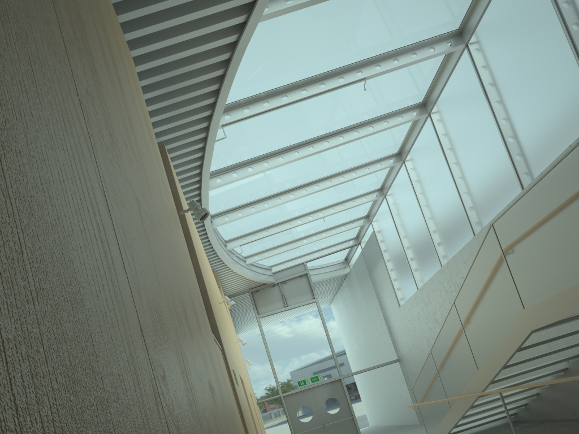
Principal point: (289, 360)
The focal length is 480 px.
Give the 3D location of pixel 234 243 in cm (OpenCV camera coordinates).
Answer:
(-139, -296, 1209)

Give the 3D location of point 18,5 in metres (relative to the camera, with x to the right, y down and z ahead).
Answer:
(-0.45, -0.58, 0.79)

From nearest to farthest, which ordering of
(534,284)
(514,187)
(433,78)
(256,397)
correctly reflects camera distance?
(534,284) < (514,187) < (433,78) < (256,397)

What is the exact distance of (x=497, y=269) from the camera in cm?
542

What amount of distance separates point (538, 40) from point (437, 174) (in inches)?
137

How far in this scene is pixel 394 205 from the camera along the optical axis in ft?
39.3

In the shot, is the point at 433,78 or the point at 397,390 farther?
the point at 397,390

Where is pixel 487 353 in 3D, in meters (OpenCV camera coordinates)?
(2.57, -0.09, 6.22)

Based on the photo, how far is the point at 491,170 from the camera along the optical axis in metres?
7.68

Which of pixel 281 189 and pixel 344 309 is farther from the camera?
pixel 344 309

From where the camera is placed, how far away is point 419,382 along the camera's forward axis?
9170 mm

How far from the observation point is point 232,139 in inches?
309

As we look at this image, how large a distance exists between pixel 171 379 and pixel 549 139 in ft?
22.7

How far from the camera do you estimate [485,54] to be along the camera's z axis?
699 cm

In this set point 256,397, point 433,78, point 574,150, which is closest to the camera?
point 574,150

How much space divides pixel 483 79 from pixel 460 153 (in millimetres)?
1332

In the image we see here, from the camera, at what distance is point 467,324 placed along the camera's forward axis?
21.4 ft

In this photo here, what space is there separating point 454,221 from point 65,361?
9.80 meters

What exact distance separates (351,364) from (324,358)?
0.88 meters

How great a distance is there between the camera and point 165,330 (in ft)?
4.28

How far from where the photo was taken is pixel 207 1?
4.67m

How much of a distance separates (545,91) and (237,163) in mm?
4885

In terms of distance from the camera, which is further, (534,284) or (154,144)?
(534,284)
